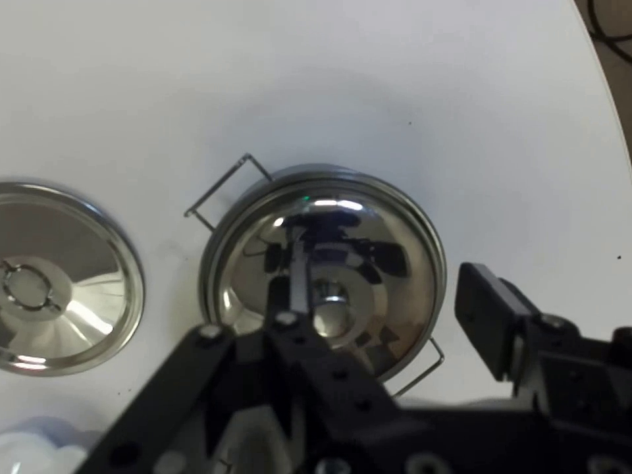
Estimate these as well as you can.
Input: If I'm looking through this camera, how far away is the surface at x=157, y=455? In cm, please.
Output: 8.1 cm
Input: Along the viewing direction, how far away is the surface at x=607, y=365? In cm, please.
Output: 11.8 cm
Input: How far off is the surface at x=58, y=284 from whoever took this picture? In cm, please.
Output: 22.3 cm
Input: Compute the norm of the vector from the surface at x=215, y=295 to the surface at x=340, y=162. In cm, please.
Output: 8.0 cm
